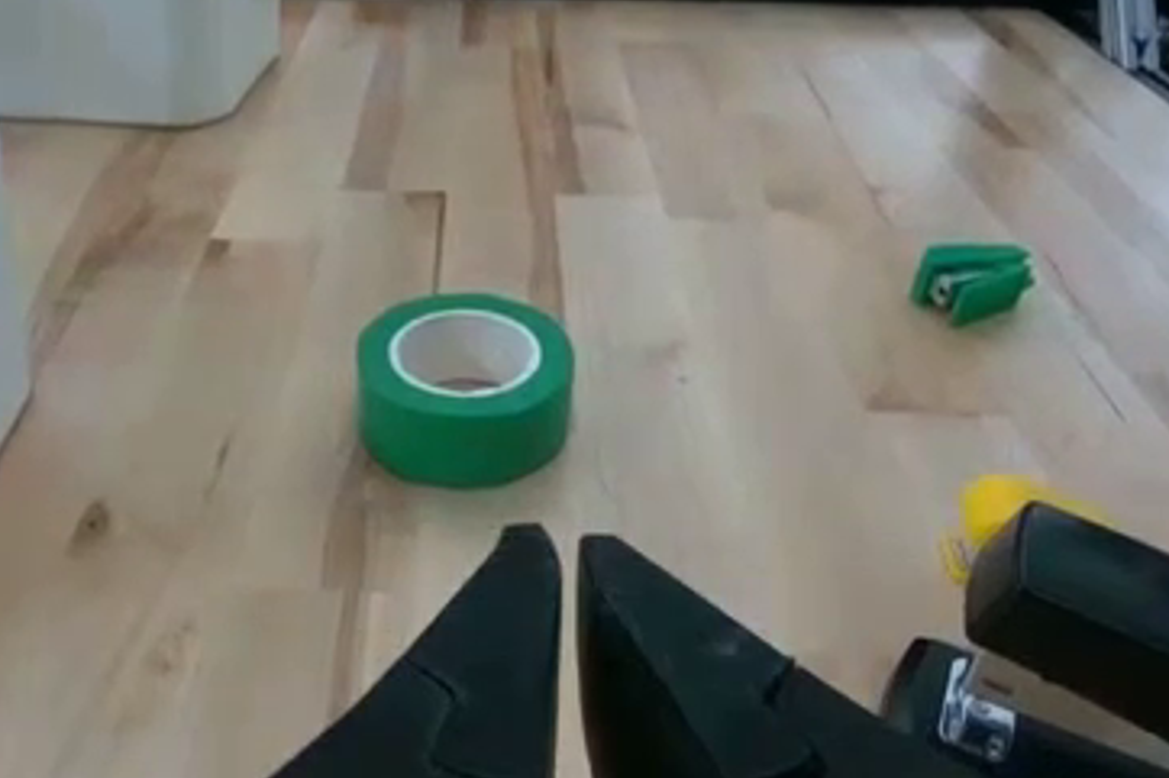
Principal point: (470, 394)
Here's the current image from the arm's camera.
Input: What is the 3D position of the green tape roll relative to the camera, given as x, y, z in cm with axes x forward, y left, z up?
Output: (31.4, 0.1, 1.1)
